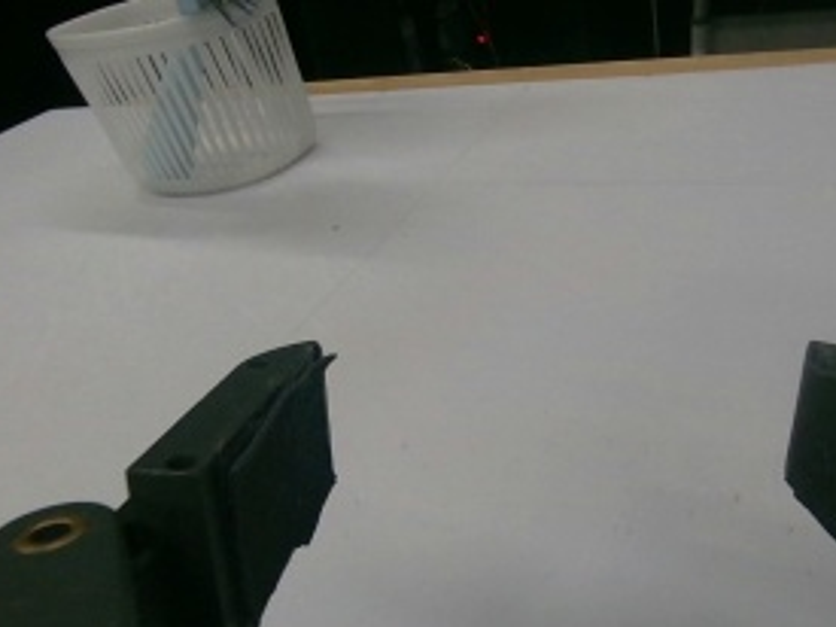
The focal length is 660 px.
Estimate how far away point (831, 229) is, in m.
0.25
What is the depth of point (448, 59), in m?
1.91
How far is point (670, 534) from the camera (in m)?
0.17
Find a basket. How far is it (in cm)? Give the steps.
Pixel: (190, 101)
Endpoints: (100, 122), (293, 58)
Size in pixels = sqrt((293 - 100)^2 + (122 - 58)^2) = 203 px
Real size ≈ 11.6 cm
Distance = focal length * real size / size in pixels = 660 * 11.6 / 203 = 37.7 cm
